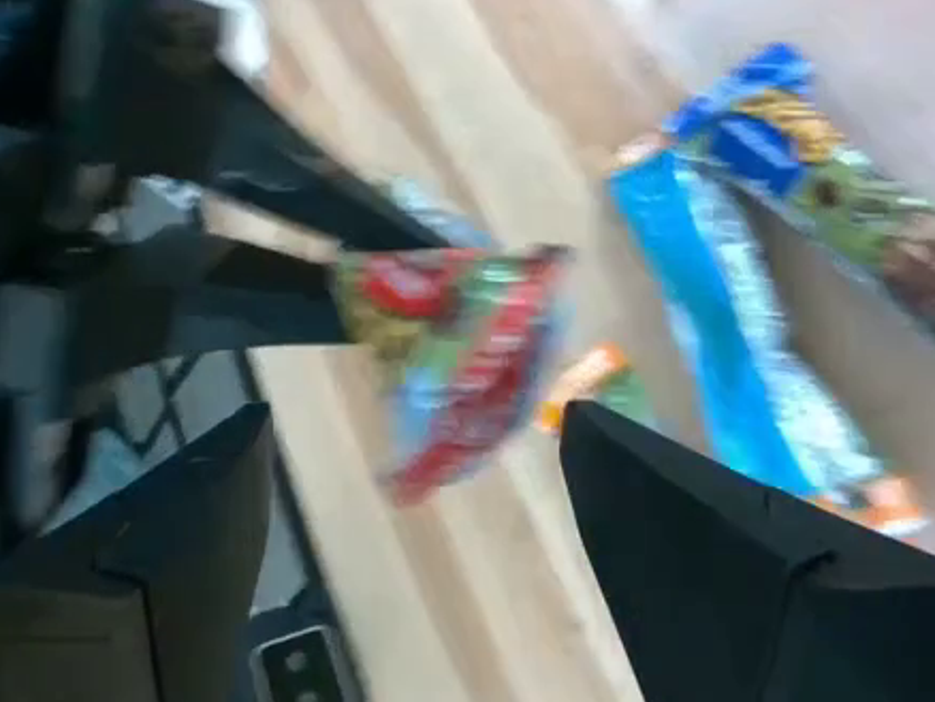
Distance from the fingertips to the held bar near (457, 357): 1.7 cm.
